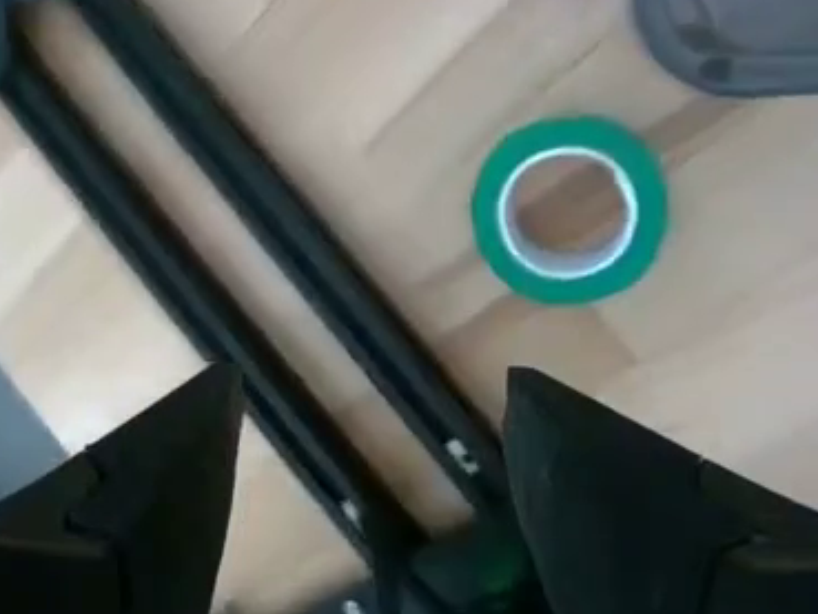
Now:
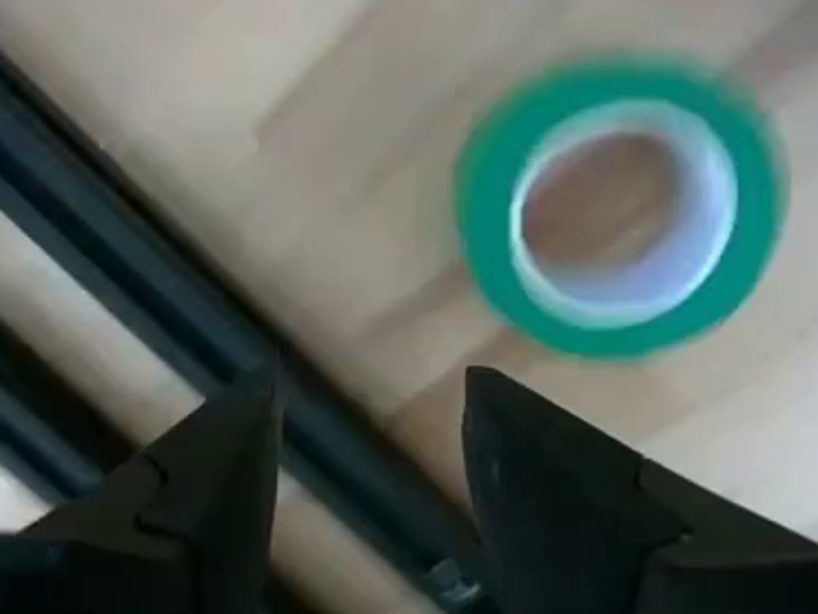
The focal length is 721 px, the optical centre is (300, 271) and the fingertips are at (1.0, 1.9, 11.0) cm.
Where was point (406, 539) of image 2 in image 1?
[439, 430]
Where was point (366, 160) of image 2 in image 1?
[426, 169]
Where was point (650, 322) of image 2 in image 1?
[585, 279]
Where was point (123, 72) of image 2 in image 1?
[287, 107]
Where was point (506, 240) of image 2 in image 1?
[495, 221]
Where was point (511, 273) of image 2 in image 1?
[500, 242]
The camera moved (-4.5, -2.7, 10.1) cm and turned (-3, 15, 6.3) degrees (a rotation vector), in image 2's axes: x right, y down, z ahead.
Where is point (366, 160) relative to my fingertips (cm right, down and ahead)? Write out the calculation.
Match in image 1: (426, 169)
Lens distortion: small
Corrected for the turn = (426, 169) rotated by (3, -15, -6.3) degrees = (222, 128)
Shift in x = 222 - 366 = -144 px
Pixels from centre = 222 - 300 = -78 px
Depth = (focal length * move right - pixels from centre * move ahead) / shift = (721 * (-4.5) - (-78) * 10.1) / (-144) = (-3244.5 - (-787.8)) / (-144) = -2456.7 / (-144) = 17.1 cm
Right of the camera = (x - centre x) * depth / focal length = (366 - 300) * 17.1 / 721 = 1.6 cm
Down from the camera = (y - centre y) * depth / focal length = (160 - 271) * 17.1 / 721 = -2.6 cm
From the fingertips = (right, down, depth) - fingertips = (1.6, -2.6, 17.1) - (1.0, 1.9, 11.0) = (0.6, -4.5, 6.1) cm
Between the fingers? no
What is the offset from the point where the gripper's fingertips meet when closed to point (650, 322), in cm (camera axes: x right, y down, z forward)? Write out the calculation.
Match in image 1: (585, 279)
Lens distortion: small
Corrected for the turn = (585, 279) rotated by (3, -15, -6.3) degrees = (381, 222)
Shift in x = 381 - 650 = -269 px
Pixels from centre = 381 - 300 = 81 px
Depth = (focal length * move right - pixels from centre * move ahead) / shift = (721 * (-4.5) - 81 * 10.1) / (-269) = (-3244.5 - 818.1) / (-269) = -4062.6 / (-269) = 15.1 cm
Right of the camera = (x - centre x) * depth / focal length = (650 - 300) * 15.1 / 721 = 7.3 cm
Down from the camera = (y - centre y) * depth / focal length = (322 - 271) * 15.1 / 721 = 1.1 cm
From the fingertips = (right, down, depth) - fingertips = (7.3, 1.1, 15.1) - (1.0, 1.9, 11.0) = (6.3, -0.8, 4.1) cm
Between the fingers? no
